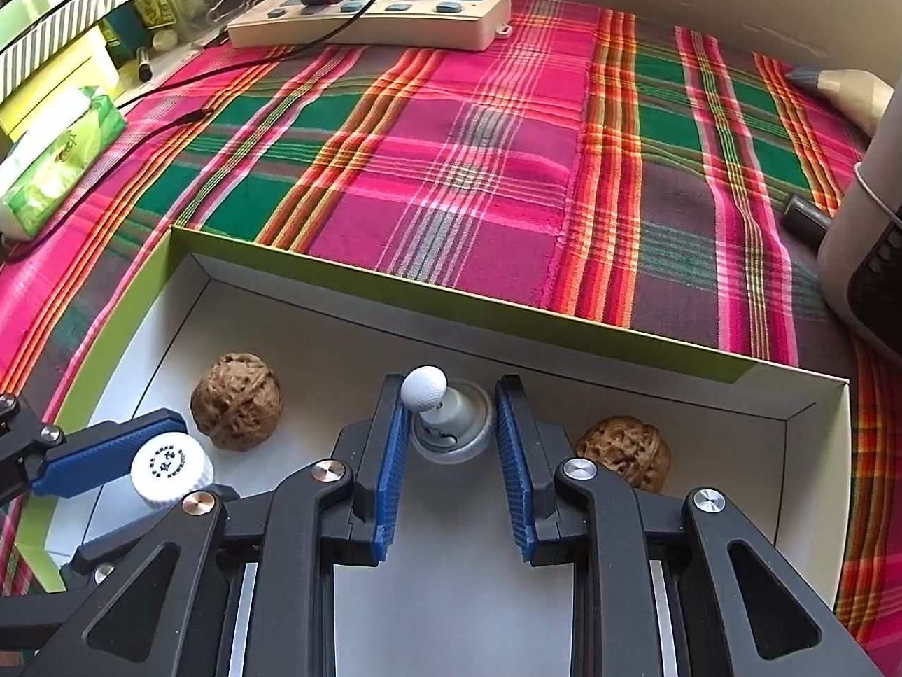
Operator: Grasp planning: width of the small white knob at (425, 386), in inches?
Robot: about 0.4 inches
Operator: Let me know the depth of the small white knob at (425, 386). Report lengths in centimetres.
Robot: about 10.2 centimetres
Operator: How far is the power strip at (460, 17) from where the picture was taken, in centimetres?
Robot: about 25.0 centimetres
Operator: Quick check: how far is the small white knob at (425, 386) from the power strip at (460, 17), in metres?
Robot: about 0.251 metres
